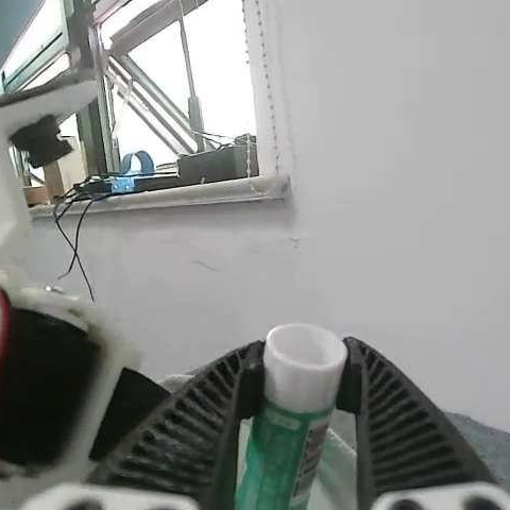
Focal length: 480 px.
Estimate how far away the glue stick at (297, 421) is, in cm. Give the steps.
Real size ~ 1.8 cm
Edges: (258, 414), (327, 427)
Apparent size = sqrt((327 - 258)**2 + (427 - 414)**2) = 70 px
Depth = focal length * real size / apparent size = 480 * 1.8 / 70 = 12.3 cm
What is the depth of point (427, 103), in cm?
49.5
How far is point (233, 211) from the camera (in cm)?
79.1
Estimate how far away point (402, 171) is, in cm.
53.5
